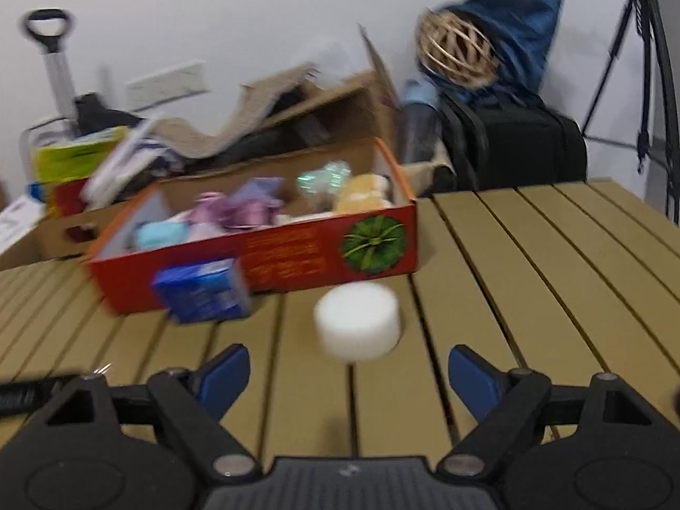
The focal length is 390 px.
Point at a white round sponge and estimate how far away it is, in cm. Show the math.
Location: (356, 316)
Endpoints: (318, 329), (398, 313)
Span in pixels = √((398 - 318)² + (329 - 313)²) = 82 px
Physical span ≈ 5.8 cm
Depth = focal length · physical span / span in pixels = 390 · 5.8 / 82 = 27.6 cm
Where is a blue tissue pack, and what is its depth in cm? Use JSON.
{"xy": [196, 292], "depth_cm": 30.9}
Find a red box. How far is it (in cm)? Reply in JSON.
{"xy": [321, 252], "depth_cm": 33.3}
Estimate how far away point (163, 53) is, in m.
0.881
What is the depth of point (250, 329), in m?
0.319
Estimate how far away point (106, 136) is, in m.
0.556
